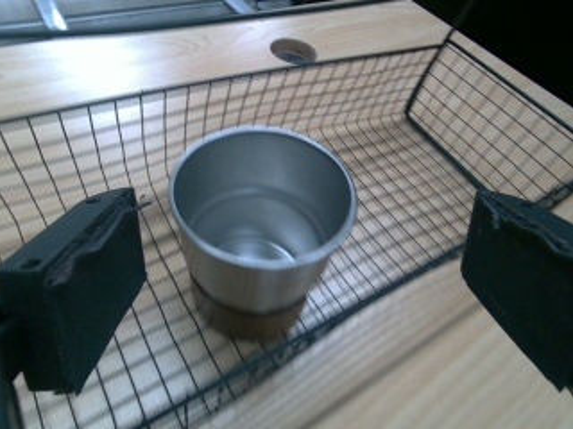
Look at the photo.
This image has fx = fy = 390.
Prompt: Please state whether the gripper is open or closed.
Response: It is open.

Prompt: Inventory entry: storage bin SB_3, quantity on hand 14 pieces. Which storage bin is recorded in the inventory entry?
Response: SB_3

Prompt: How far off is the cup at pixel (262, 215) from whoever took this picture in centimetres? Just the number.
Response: 20.7

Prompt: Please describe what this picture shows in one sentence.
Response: A silver-coloured metal cup stands in a black wire mesh basket on a light wood-grain surface, with two dark gripper jaws visible at the left and right edges.

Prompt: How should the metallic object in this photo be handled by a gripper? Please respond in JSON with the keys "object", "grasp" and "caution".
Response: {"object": "metal cup", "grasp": "Close the jaws gently on opposite sides of the outer wall, then lift straight up.", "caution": "Avoid catching the surrounding wire mesh and keep the cup upright."}

